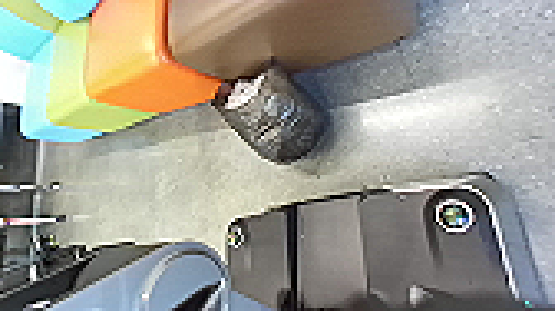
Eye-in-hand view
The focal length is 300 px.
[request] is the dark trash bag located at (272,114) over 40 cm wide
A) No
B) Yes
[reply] A
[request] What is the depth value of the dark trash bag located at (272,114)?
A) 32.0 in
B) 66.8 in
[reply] A
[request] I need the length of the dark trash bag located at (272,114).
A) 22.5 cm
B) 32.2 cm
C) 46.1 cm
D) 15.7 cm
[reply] B
